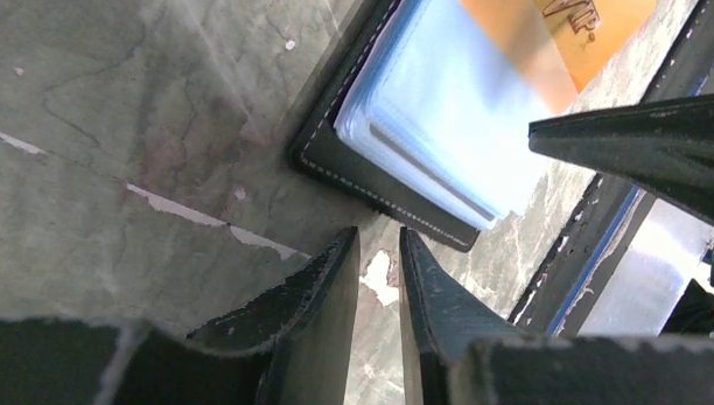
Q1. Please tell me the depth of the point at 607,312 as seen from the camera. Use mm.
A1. Approximately 403 millimeters.

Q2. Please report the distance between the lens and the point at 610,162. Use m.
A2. Approximately 0.127 meters.

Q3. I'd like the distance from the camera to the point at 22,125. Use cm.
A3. Approximately 8.7 centimeters.

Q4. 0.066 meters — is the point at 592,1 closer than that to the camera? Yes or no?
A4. No.

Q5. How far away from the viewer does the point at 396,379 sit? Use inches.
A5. Approximately 8.4 inches.

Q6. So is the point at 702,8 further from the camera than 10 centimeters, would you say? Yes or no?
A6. Yes.

